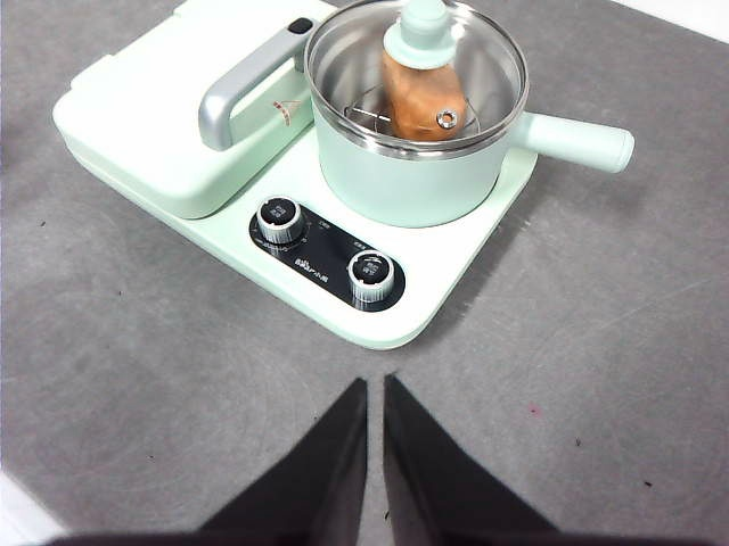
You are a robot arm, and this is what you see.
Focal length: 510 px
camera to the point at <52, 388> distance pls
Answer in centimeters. The depth is 39.1 centimeters.
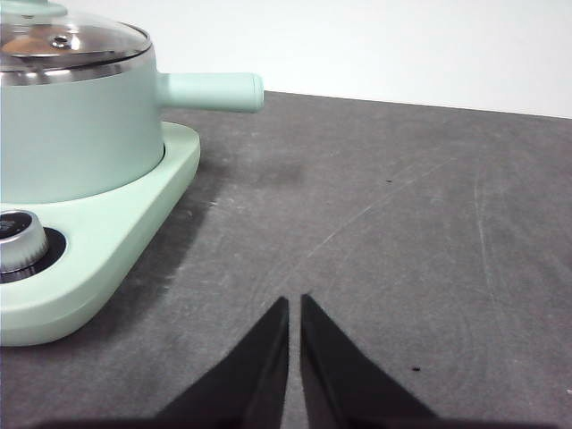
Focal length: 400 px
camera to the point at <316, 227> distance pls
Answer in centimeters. The depth is 36.7 centimeters.
